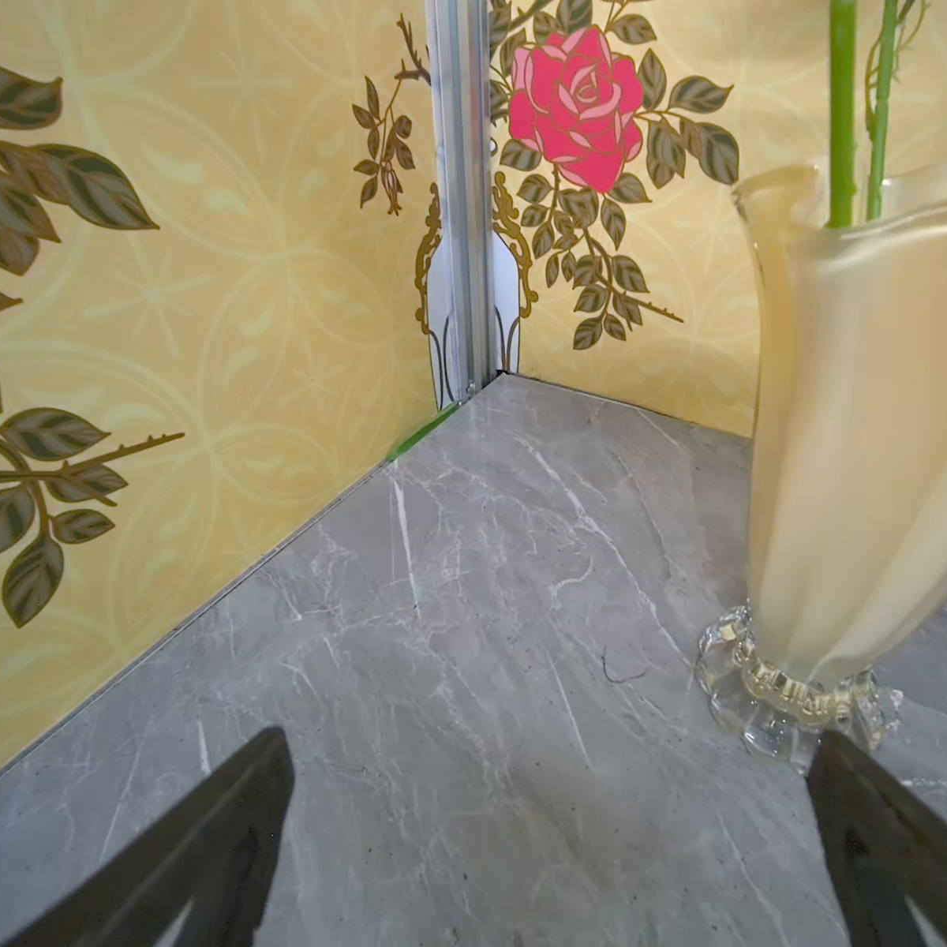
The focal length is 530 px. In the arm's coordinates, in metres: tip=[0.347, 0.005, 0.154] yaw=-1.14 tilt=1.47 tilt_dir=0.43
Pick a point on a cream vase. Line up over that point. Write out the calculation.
Cream vase: pixel (930, 411)
Going straight down, the gripper lands: below the image
Error right in the image: about 0.108 m
Error up in the image: about 0.079 m
Image right, in the arm's axes = (cos(yaw), sin(yaw)) = (cos(-1.14), sin(-1.14)) = (0.418, -0.909)
Image up, in the arm's axes = (-sin(yaw), cos(yaw)) = (0.909, 0.418)
Move = error right * image right + error up * image up = 0.108 * (0.418, -0.909) + 0.079 * (0.909, 0.418) = (0.117, -0.065) m
Goal = tip + move = (0.347, 0.005) + (0.117, -0.065) = (0.464, -0.060) m
Length of the move = sqrt(0.117^2 + (-0.065)^2) = 0.134 m
Already lined up (within 0.02 m)? 0.134 >= 0.02, so no
